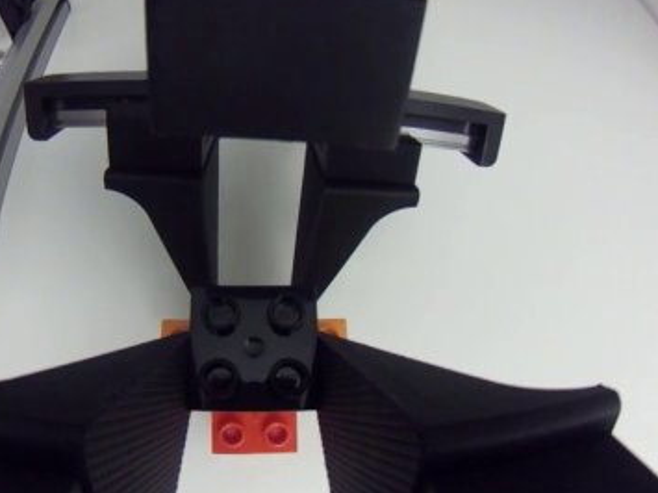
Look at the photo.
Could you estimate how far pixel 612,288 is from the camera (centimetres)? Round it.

26 centimetres.

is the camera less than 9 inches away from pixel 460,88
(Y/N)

N.

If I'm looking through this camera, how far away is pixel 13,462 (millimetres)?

32 millimetres.

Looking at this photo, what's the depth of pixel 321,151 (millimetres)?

127 millimetres.

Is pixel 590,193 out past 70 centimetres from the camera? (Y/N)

N.

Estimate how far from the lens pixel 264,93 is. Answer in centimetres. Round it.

6 centimetres.

